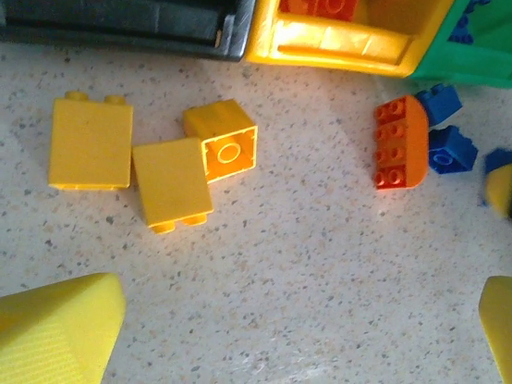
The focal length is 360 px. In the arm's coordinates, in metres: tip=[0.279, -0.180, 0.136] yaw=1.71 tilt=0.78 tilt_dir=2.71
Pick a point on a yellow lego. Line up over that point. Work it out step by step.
Yellow lego: at (226, 131)
Where the gripper would land: (197, 253)
Gap right in the picture ≈ 0.005 m
Gap up in the picture ≈ 0.064 m
Picture right, in the arm's axes = (cos(yaw), sin(yaw)) = (cos(1.71), sin(1.71)) = (-0.139, 0.990)
Picture up, in the arm's axes = (-sin(yaw), cos(yaw)) = (-0.990, -0.139)
Move = gap right · picture right + gap up · picture up = 0.005 · (-0.139, 0.990) + 0.064 · (-0.990, -0.139) = (-0.064, -0.004) m
Target = tip + move = (0.279, -0.180) + (-0.064, -0.004) = (0.215, -0.184) m
Distance to move = √((-0.064)² + (-0.004)²) = 0.064 m
Lined up already (within 0.02 m)? 0.064 ≥ 0.02, so no
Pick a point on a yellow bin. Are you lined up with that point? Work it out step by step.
Yellow bin: at (399, 16)
Where the gripper would land: (197, 253)
Gap right in the picture ≈ 0.117 m
Gap up in the picture ≈ 0.154 m
Picture right, in the arm's axes = (cos(yaw), sin(yaw)) = (cos(1.71), sin(1.71)) = (-0.139, 0.990)
Picture up, in the arm's axes = (-sin(yaw), cos(yaw)) = (-0.990, -0.139)
Move = gap right · picture right + gap up · picture up = 0.117 · (-0.139, 0.990) + 0.154 · (-0.990, -0.139) = (-0.169, 0.094) m
Target = tip + move = (0.279, -0.180) + (-0.169, 0.094) = (0.110, -0.086) m
Distance to move = √((-0.169)² + 0.094²) = 0.193 m
Lined up (within 0.02 m)? 0.193 ≥ 0.02, so no
